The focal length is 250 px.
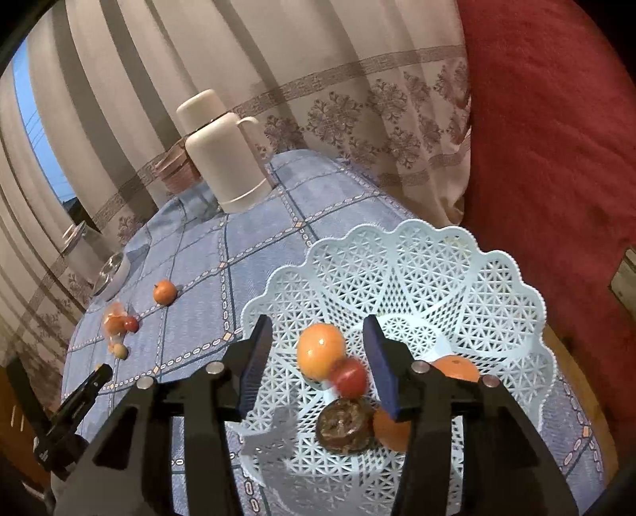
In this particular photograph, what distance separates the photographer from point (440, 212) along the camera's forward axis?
89.3 cm

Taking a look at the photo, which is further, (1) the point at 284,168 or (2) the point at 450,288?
(1) the point at 284,168

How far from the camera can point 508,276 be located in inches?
5.05

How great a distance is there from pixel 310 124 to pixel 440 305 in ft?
1.953

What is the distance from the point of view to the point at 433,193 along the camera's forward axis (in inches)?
32.42

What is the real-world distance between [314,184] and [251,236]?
0.145m

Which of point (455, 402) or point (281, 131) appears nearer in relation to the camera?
point (455, 402)

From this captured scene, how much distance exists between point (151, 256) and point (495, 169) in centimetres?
116.2

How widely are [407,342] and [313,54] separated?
0.698 meters

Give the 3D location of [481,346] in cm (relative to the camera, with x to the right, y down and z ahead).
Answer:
(12.2, 6.3, 14.0)

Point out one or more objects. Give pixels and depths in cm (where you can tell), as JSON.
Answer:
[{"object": "orange fruit", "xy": [321, 349], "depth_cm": 16.4}, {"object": "small red tomato", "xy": [351, 377], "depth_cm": 14.3}, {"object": "pale blue lace basket", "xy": [457, 278]}, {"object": "dark wrinkled fruit", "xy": [344, 429], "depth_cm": 12.4}]

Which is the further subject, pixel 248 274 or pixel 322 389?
pixel 248 274

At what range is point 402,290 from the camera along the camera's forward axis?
0.201 m

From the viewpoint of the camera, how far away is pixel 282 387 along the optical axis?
0.171m

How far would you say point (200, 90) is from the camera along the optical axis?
459 millimetres

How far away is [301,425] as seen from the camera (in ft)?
0.483

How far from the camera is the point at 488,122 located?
25.02 inches

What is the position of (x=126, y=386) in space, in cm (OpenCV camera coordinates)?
(-27.8, 18.6, 24.3)
